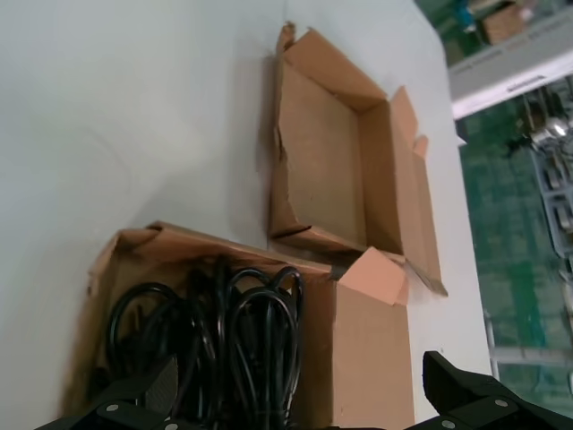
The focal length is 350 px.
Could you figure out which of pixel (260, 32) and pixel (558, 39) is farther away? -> Pixel (558, 39) is the farther one.
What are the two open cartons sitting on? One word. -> Table
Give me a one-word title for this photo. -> Packaging
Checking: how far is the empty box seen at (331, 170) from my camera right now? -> It's roughly 447 mm from the lens.
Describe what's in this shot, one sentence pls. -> Two open cardboard boxes sit on a white table, one holding bundled black cables and the other empty, with dark gripper fingers at the bottom edge.
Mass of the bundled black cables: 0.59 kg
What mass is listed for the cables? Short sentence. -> The cables' mass is listed as 0.59 kg.
